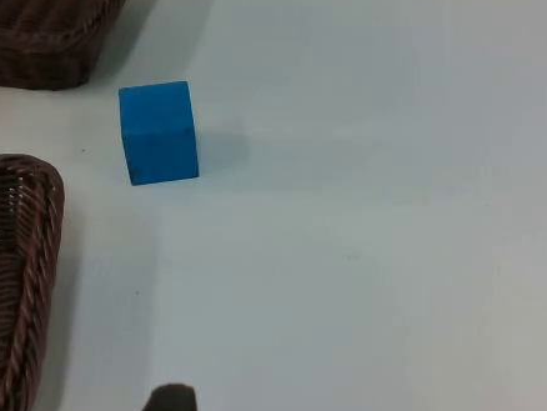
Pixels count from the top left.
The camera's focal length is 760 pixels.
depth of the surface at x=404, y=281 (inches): 18.7
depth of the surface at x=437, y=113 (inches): 22.9
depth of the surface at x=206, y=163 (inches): 21.5
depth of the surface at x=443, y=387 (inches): 16.8
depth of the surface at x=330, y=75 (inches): 24.1
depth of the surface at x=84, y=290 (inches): 18.6
